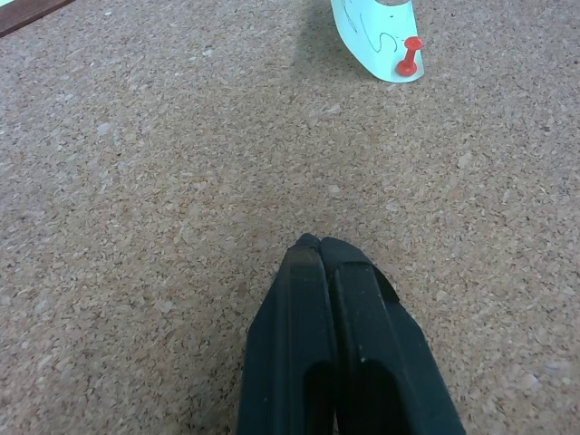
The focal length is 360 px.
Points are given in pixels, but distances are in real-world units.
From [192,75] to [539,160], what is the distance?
5.28 inches

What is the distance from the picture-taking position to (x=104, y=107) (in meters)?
0.137

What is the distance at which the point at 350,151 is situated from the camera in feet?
0.409

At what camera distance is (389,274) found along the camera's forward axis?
10.3 cm

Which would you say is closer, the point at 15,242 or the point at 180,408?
the point at 180,408

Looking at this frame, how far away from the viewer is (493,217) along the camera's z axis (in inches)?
4.38

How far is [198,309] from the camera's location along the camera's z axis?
3.89 inches

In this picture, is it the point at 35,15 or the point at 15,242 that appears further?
the point at 35,15

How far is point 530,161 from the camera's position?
4.78 inches

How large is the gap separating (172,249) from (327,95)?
8.2 cm

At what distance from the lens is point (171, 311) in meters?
0.099

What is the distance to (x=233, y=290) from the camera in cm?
10.1

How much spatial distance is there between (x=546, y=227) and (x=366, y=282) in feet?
0.243

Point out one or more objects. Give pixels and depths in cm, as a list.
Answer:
- note [377, 32]: 15.3 cm
- red pushpin [410, 56]: 13.6 cm

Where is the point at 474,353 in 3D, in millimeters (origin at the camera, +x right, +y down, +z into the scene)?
(48, 35, 92)

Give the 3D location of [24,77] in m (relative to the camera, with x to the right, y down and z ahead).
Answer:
(-0.110, -0.059, 0.146)

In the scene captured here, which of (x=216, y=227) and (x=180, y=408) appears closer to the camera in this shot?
(x=180, y=408)

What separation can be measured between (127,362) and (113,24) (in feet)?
0.498
